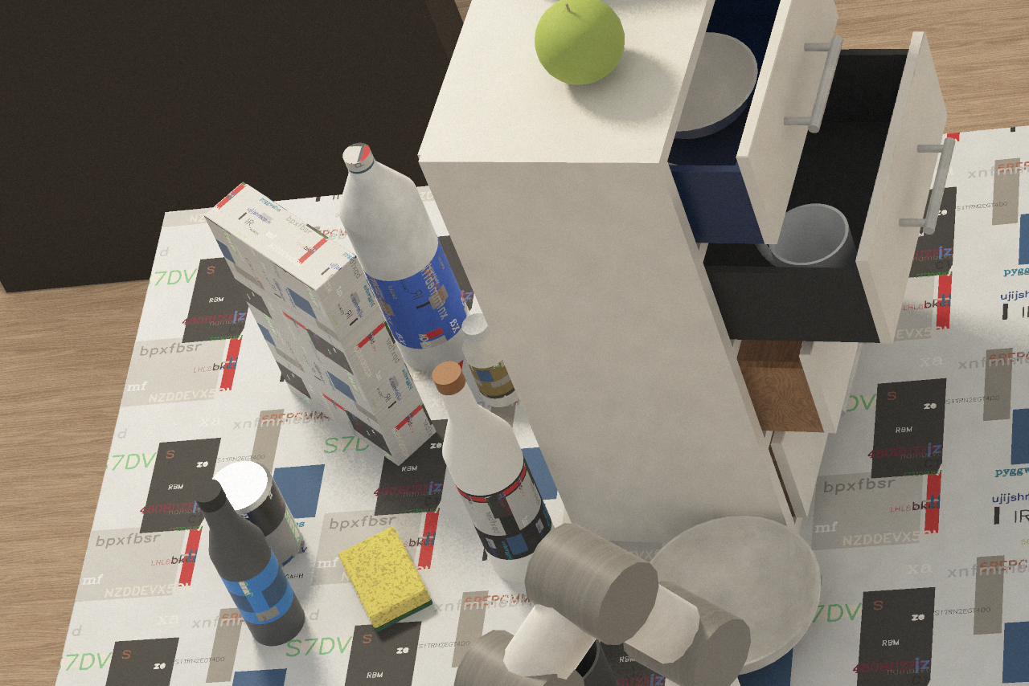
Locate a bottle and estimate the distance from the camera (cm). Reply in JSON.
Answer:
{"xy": [249, 569], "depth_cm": 383.0}

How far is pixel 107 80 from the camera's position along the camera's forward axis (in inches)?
199.92

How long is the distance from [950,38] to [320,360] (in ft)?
5.24

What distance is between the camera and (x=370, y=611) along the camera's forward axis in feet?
12.75

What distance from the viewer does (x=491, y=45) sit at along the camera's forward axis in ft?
11.66

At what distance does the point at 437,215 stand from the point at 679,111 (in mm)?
862

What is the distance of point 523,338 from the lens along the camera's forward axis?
11.989ft

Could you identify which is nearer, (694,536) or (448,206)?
(448,206)

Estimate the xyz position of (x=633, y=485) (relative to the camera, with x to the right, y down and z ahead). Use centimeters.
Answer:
(12.1, 14.6, 380.5)

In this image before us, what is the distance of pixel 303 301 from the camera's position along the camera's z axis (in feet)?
12.75

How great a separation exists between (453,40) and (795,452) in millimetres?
1378

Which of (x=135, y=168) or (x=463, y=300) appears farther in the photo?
(x=135, y=168)

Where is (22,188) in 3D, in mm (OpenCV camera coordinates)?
(-696, -219, 5273)

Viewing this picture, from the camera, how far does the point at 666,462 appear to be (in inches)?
147.96

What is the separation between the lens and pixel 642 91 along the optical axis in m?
3.46

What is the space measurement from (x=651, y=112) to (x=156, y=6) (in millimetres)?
1648

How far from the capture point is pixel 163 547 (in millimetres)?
4056

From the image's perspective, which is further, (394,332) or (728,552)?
(394,332)
